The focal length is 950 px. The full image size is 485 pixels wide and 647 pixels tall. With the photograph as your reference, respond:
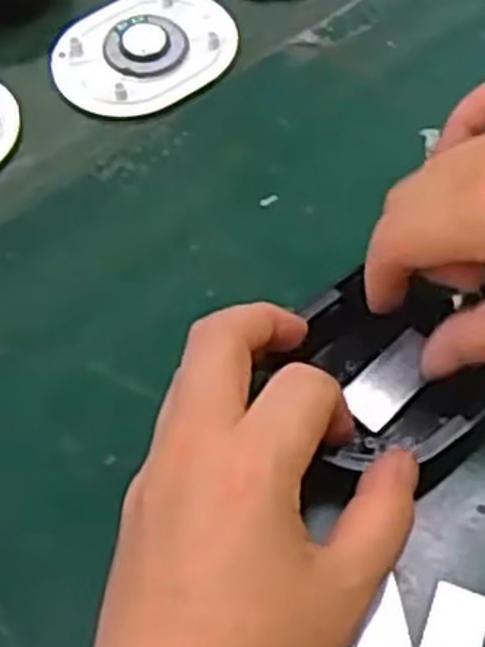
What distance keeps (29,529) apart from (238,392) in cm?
9.6

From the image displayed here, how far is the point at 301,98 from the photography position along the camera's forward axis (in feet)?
1.414

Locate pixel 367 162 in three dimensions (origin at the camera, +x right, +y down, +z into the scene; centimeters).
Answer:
(5.5, -7.1, 41.8)

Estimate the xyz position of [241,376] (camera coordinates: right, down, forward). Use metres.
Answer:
(0.000, 0.016, 0.299)

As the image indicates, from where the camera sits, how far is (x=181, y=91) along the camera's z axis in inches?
17.50

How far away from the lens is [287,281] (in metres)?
0.385

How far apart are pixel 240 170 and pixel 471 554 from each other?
0.187 m

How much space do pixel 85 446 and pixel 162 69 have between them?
7.58 inches

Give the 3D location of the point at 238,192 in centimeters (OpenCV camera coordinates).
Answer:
(-0.1, -5.6, 40.5)

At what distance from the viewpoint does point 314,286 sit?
1.256ft

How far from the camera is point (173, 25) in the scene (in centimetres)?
45.9

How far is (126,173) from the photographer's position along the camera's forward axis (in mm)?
411

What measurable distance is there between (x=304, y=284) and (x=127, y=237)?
7.6cm

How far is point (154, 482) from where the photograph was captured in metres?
0.282

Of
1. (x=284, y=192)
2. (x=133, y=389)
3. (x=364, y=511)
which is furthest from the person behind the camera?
(x=284, y=192)

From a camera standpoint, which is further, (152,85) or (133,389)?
(152,85)

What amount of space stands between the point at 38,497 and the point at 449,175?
18.0cm

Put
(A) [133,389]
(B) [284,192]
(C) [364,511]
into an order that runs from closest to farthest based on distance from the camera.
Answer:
1. (C) [364,511]
2. (A) [133,389]
3. (B) [284,192]

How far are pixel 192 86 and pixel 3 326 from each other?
148mm

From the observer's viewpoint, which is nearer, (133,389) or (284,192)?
(133,389)

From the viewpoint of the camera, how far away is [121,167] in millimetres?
413

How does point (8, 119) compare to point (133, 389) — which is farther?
point (8, 119)

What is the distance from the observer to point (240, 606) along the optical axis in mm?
261
